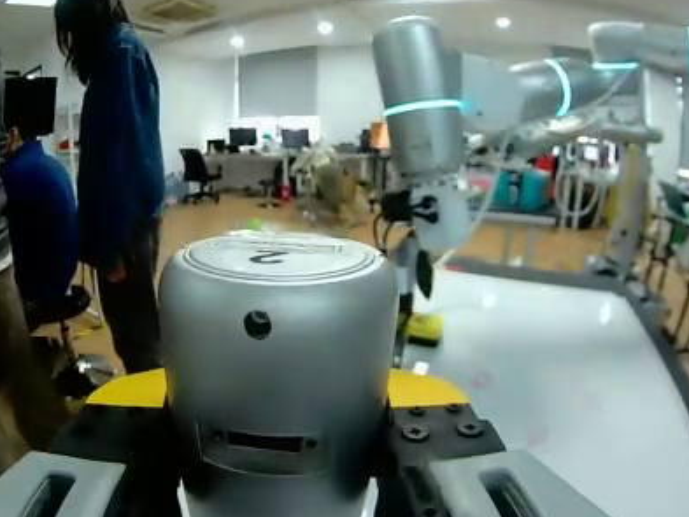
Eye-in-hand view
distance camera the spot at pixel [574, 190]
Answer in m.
4.17 m

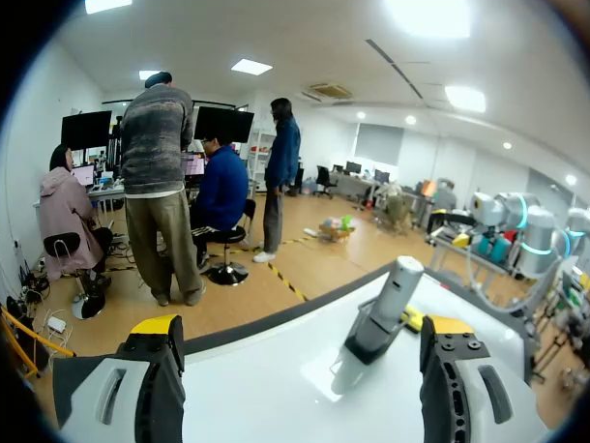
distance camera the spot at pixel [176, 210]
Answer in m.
0.99 m

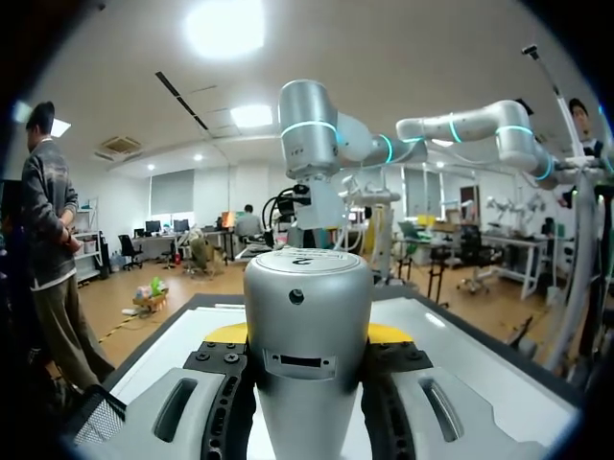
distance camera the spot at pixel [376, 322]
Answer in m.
0.39 m

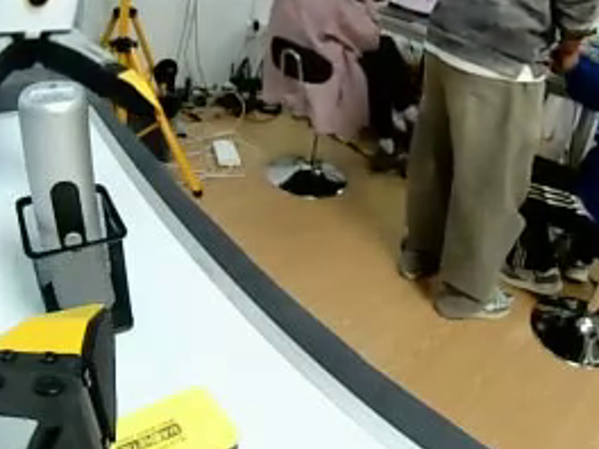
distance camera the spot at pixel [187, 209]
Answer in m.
0.54 m

